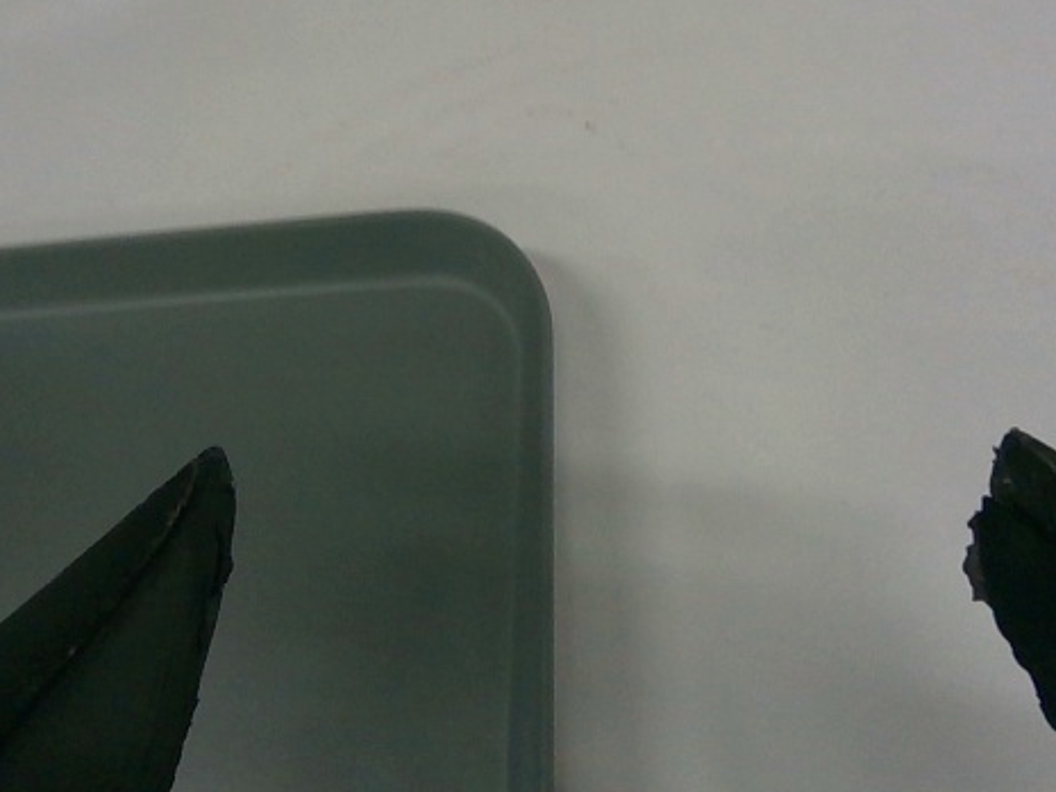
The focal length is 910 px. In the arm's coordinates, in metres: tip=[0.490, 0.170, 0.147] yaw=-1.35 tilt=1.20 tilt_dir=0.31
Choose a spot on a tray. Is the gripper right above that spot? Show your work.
Tray: pixel (26, 389)
Where the gripper would land: (663, 668)
Offset right in the image: about -0.152 m
Offset up in the image: about 0.068 m
Image right, in the arm's axes = (cos(yaw), sin(yaw)) = (cos(-1.35), sin(-1.35)) = (0.219, -0.976)
Image up, in the arm's axes = (-sin(yaw), cos(yaw)) = (0.976, 0.219)
Move = offset right * image right + offset up * image up = -0.152 * (0.219, -0.976) + 0.068 * (0.976, 0.219) = (0.033, 0.163) m
Target = tip + move = (0.490, 0.170) + (0.033, 0.163) = (0.523, 0.333) m
Distance to move = sqrt(0.033^2 + 0.163^2) = 0.166 m
Lined up (within 0.02 m)? 0.166 >= 0.02, so no
